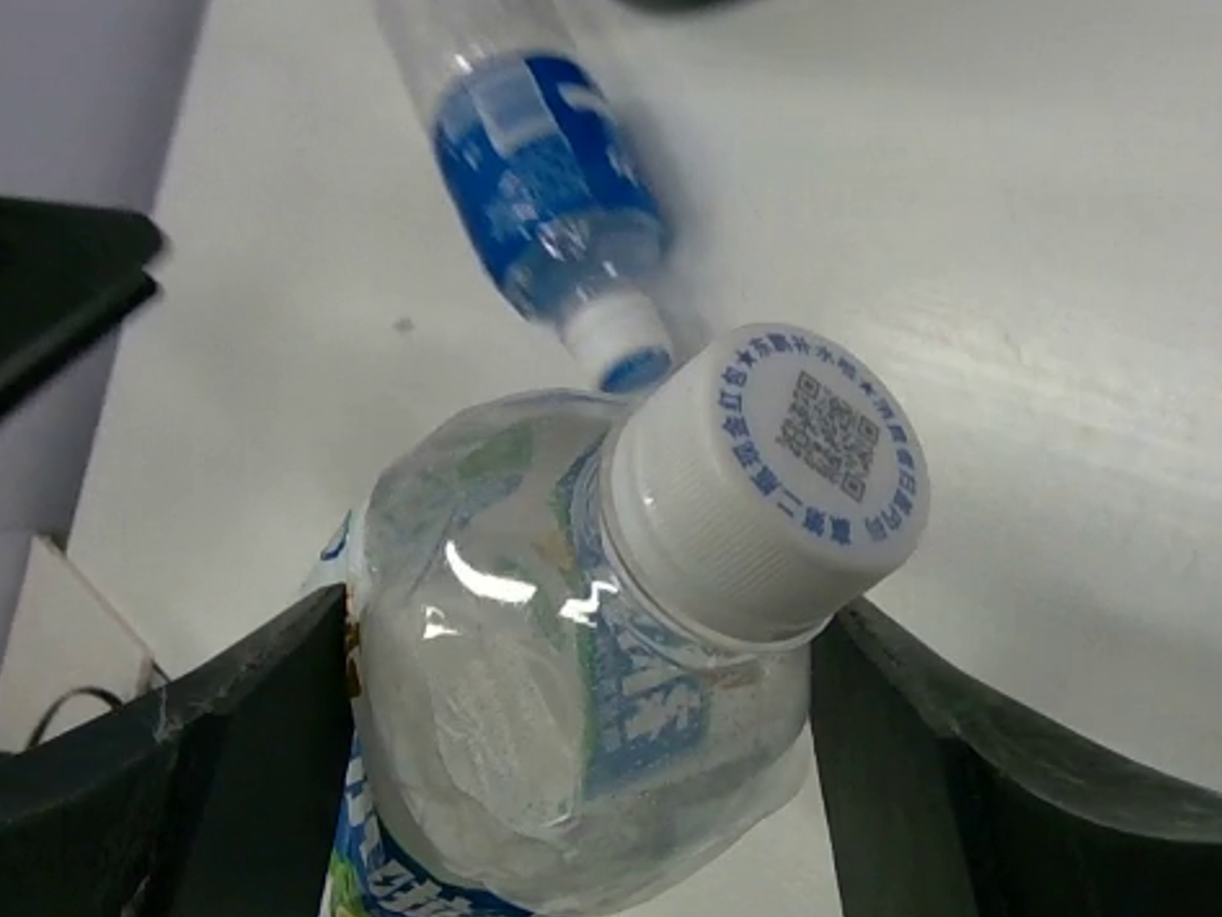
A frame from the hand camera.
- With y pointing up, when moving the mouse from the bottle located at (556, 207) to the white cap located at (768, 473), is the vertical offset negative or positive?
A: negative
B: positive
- A
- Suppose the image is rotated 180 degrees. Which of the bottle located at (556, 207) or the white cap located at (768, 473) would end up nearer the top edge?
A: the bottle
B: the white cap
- B
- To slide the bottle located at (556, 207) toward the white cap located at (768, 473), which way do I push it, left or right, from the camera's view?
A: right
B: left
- A
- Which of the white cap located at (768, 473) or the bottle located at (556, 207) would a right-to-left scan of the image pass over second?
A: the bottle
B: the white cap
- A
